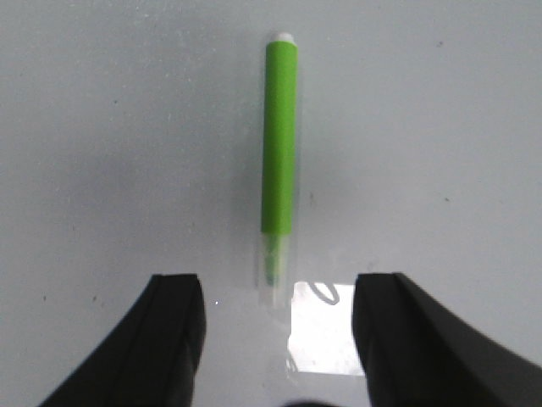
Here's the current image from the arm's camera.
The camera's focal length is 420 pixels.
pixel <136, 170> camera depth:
22 cm
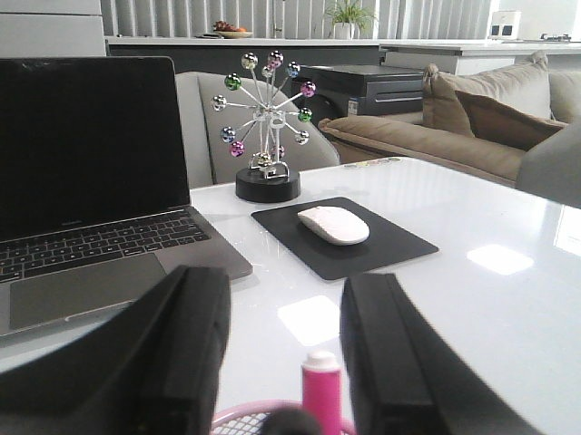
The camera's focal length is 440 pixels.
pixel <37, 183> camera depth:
53 cm
